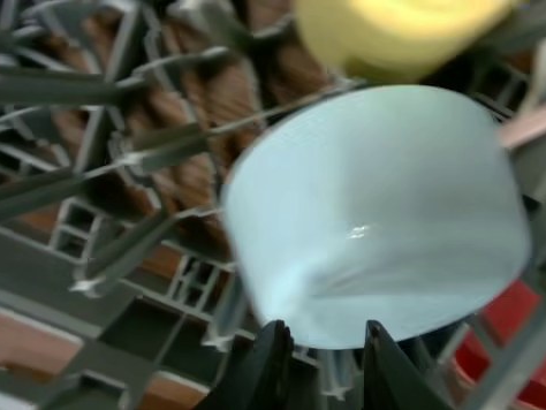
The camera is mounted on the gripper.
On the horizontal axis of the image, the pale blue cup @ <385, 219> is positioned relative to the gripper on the right.
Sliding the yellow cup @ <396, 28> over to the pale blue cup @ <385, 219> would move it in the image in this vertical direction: down.
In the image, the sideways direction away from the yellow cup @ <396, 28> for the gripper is left.
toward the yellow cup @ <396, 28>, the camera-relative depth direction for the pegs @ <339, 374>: closer
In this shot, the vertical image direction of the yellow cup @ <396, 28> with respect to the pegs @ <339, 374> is up.
